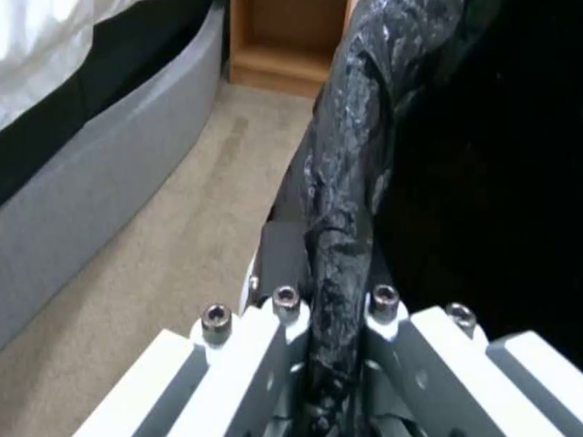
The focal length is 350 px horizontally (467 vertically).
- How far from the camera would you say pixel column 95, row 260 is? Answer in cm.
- It's roughly 66.8cm from the lens.
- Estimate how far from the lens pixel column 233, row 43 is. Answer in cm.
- The camera is 120.5cm from pixel column 233, row 43.
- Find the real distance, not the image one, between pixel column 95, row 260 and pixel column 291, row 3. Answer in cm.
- About 107.5cm.
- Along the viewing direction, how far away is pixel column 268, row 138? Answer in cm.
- About 104.3cm.
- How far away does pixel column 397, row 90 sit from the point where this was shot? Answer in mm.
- Approximately 115mm.
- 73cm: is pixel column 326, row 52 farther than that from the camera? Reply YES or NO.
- YES
